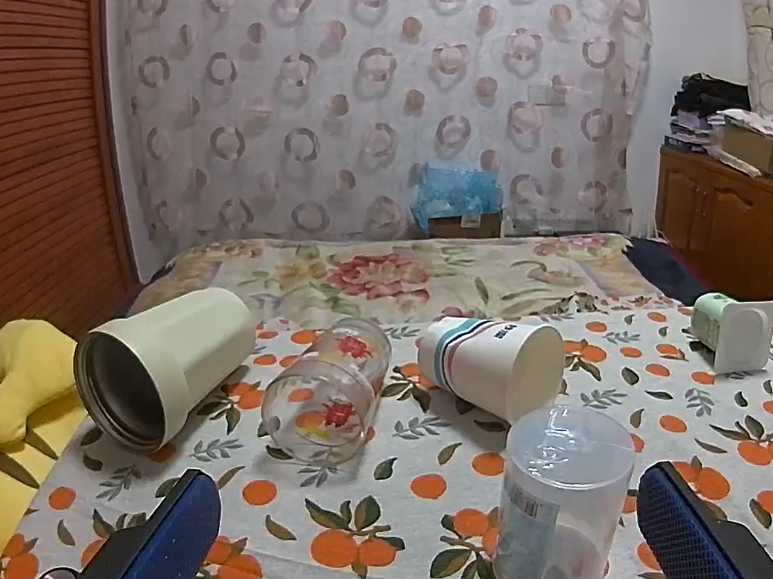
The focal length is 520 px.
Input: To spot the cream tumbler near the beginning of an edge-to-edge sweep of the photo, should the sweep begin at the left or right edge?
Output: left
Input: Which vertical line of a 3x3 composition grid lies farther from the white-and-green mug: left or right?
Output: left
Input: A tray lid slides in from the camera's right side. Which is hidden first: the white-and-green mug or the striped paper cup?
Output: the white-and-green mug
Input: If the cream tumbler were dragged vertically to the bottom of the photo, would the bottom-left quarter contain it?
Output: yes
